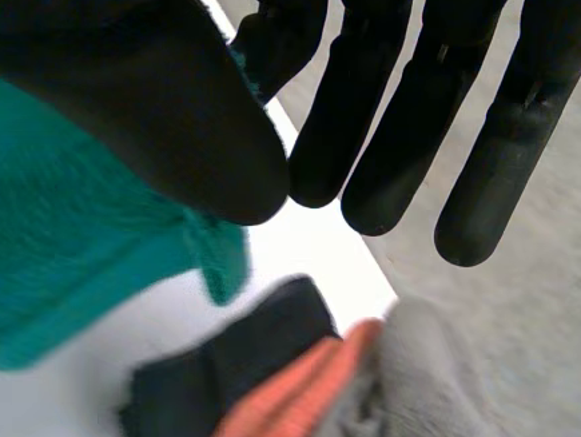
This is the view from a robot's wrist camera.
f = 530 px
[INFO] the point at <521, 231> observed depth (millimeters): 605
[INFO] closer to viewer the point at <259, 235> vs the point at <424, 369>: point at <424, 369>
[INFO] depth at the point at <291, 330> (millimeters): 358
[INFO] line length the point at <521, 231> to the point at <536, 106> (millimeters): 531
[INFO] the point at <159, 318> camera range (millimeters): 364
